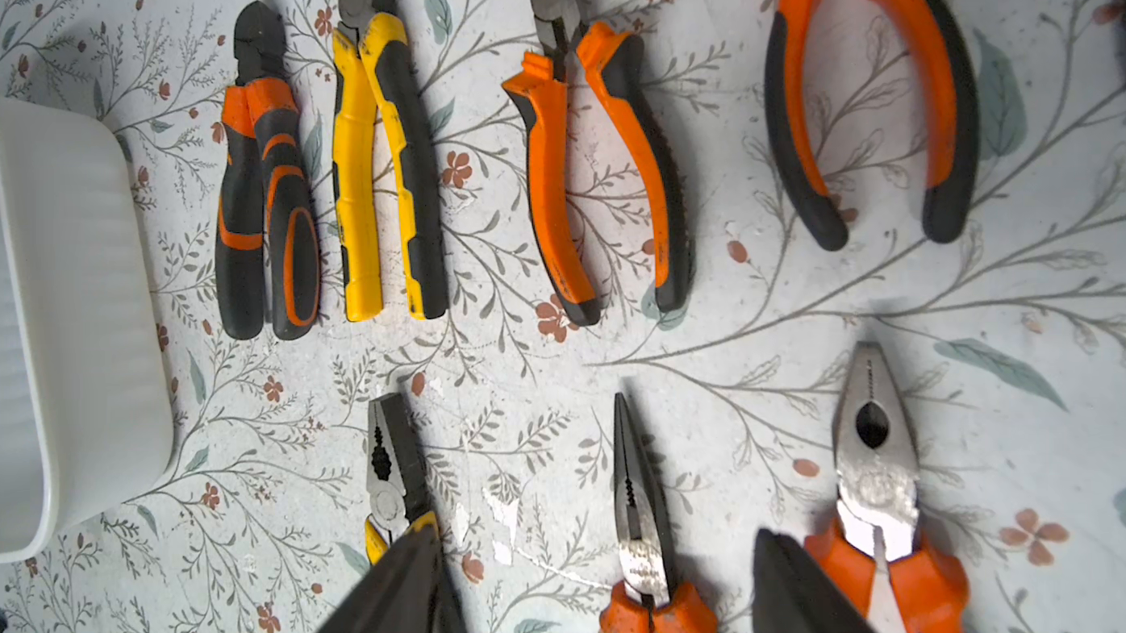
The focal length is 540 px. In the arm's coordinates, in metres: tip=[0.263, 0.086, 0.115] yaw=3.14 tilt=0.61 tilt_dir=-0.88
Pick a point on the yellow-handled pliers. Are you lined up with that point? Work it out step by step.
Yellow-handled pliers: pixel (373, 60)
Where the gripper would land if it went straight down: (725, 404)
Error right in the picture ≈ -0.147 m
Error up in the picture ≈ 0.126 m
Picture right, in the arm's axes = (cos(yaw), sin(yaw)) = (cos(3.14), sin(3.14)) = (-1.000, 0.002)
Picture up, in the arm's axes = (-sin(yaw), cos(yaw)) = (-0.002, -1.000)
Move = error right * picture right + error up * picture up = -0.147 * (-1.000, 0.002) + 0.126 * (-0.002, -1.000) = (0.147, -0.126) m
Target = tip + move = (0.263, 0.086) + (0.147, -0.126) = (0.410, -0.040) m
Distance to move = sqrt(0.147^2 + (-0.126)^2) = 0.194 m
Lined up (within 0.02 m)? 0.194 >= 0.02, so no
